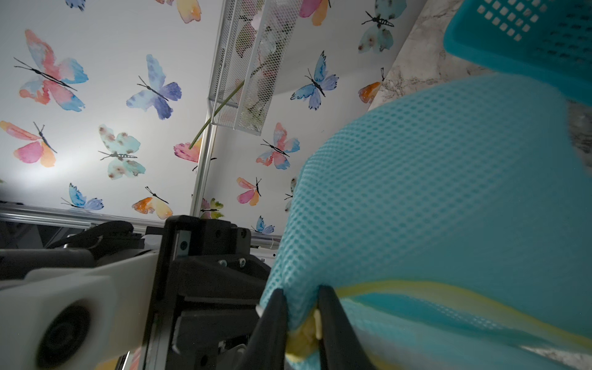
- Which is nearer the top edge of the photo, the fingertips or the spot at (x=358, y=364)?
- the fingertips
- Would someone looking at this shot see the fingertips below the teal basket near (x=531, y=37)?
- yes
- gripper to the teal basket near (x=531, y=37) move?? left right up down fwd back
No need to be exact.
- 30 cm to the right / 13 cm up / 26 cm forward
